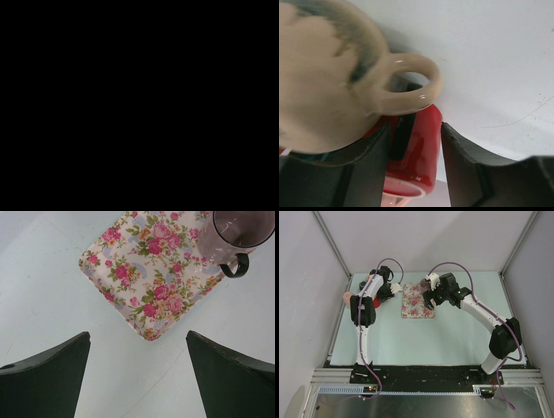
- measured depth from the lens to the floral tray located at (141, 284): 323 millimeters
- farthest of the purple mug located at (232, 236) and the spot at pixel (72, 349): The purple mug located at (232, 236)
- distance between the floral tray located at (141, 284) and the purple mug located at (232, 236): 188 millimeters
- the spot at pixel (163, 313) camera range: 321 millimeters
